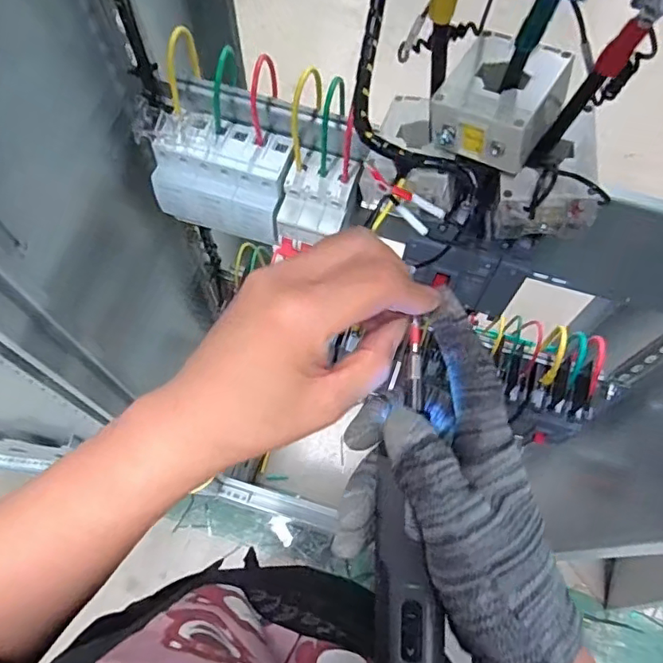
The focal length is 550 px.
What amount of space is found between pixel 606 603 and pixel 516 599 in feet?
4.070

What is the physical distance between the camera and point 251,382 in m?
0.238

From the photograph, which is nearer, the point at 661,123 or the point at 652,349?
the point at 652,349

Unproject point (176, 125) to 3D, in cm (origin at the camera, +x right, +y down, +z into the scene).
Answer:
(-12.6, -16.7, 45.8)

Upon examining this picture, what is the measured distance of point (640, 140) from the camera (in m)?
1.530

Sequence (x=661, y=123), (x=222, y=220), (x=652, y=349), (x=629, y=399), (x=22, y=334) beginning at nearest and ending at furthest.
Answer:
(x=22, y=334), (x=222, y=220), (x=652, y=349), (x=629, y=399), (x=661, y=123)

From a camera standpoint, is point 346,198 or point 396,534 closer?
point 396,534

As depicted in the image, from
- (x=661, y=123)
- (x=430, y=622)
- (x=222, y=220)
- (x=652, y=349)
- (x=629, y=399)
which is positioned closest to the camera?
(x=430, y=622)

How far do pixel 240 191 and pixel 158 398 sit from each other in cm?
24.9

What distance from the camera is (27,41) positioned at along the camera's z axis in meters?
0.403

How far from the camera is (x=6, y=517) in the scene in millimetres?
267

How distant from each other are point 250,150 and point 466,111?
202mm

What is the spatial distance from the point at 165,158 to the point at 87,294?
0.166 meters

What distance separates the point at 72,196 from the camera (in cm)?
47.8

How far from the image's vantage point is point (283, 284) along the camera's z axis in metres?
0.233

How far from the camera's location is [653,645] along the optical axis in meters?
1.173

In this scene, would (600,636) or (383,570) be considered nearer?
(383,570)

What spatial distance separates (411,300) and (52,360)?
13.69 inches

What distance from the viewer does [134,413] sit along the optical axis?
0.882 ft

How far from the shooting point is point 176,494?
256 mm

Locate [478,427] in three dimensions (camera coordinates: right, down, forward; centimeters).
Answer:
(6.6, 4.3, 24.3)

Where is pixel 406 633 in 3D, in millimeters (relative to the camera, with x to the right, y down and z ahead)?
(33, 132, 235)
